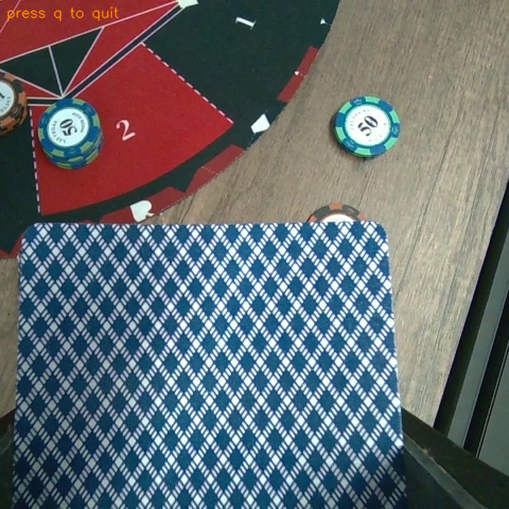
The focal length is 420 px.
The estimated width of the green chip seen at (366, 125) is 1.6 inches.
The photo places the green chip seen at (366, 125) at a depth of 10.2 inches.
